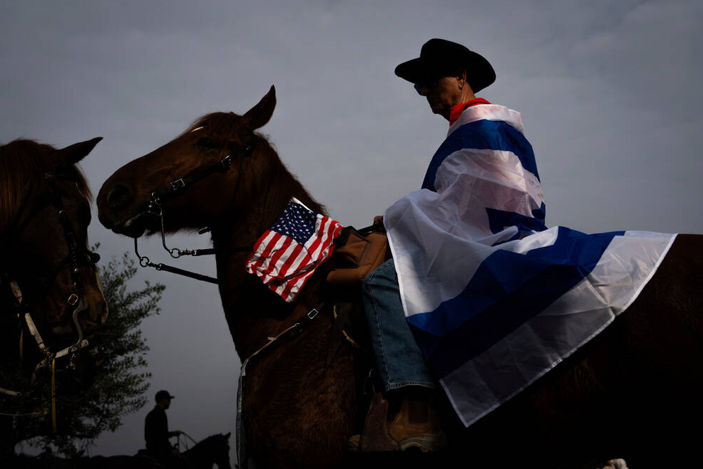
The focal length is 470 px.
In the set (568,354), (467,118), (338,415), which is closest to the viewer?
(568,354)

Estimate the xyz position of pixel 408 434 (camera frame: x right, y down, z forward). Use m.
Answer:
(0.30, 1.05, 2.47)

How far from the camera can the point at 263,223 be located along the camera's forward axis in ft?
11.0

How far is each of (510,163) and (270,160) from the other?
167 centimetres

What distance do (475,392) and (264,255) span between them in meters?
1.56

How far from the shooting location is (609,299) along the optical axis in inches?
87.9

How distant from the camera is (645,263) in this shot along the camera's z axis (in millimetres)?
2273

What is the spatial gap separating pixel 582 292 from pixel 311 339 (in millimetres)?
1548

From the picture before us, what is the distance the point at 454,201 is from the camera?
2.91 m

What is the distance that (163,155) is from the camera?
320cm

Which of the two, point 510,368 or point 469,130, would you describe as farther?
point 469,130

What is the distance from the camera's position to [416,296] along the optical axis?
261cm

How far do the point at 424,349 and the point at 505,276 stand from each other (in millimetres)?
570

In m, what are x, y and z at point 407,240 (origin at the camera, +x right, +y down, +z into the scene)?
(0.34, 0.03, 2.84)

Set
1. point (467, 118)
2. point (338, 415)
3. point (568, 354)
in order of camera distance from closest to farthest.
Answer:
point (568, 354) < point (338, 415) < point (467, 118)

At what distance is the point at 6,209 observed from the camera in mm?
3293

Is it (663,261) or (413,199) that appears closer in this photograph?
(663,261)

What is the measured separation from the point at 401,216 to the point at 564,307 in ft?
3.52

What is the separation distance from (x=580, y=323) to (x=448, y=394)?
28.9 inches

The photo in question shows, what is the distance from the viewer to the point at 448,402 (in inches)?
97.9

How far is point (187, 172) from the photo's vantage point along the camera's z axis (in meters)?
3.16

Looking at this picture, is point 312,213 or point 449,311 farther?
point 312,213

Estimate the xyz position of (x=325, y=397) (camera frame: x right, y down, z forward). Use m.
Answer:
(-0.15, 0.94, 2.71)
